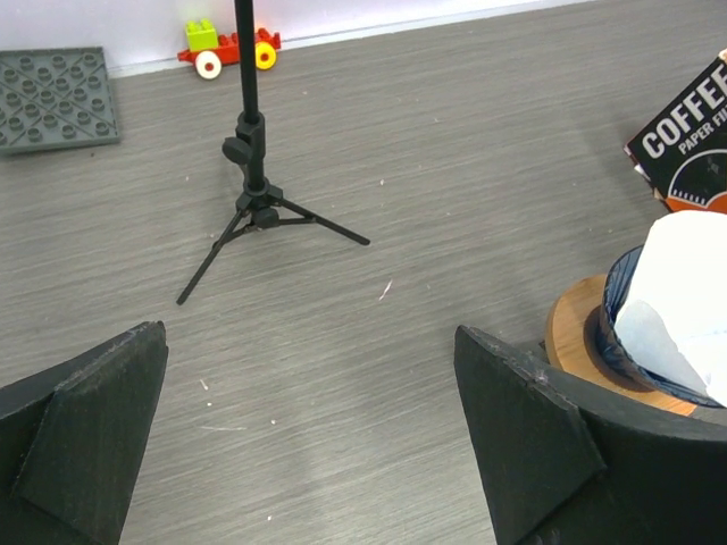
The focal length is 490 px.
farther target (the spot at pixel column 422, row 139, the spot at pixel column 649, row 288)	The spot at pixel column 422, row 139.
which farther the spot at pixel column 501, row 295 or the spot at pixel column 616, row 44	The spot at pixel column 616, row 44.
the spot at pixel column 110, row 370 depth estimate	11 cm.
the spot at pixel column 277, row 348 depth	43 cm.
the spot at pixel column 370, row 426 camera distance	42 cm.
